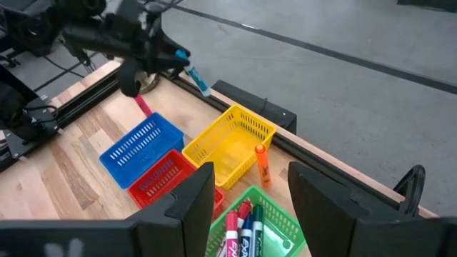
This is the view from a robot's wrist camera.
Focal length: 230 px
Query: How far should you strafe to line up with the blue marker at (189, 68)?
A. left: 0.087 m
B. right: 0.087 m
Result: A
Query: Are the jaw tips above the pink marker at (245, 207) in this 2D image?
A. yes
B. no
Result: A
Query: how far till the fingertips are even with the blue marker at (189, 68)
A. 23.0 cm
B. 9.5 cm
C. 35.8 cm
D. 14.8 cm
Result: C
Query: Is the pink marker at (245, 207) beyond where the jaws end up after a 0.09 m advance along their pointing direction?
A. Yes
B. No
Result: A
